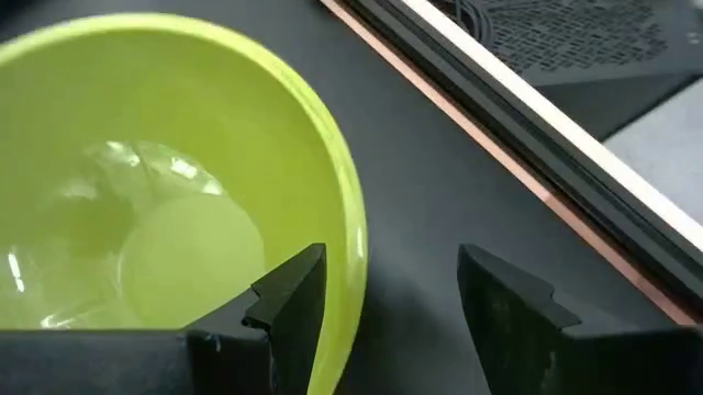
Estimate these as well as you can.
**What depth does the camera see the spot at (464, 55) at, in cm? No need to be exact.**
23 cm

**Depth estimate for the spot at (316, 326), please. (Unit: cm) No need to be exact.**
9 cm

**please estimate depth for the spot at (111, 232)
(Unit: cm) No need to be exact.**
19 cm

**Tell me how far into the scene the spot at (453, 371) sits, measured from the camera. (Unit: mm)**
184 mm

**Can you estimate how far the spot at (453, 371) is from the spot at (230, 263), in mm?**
132 mm

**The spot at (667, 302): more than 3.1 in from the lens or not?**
yes

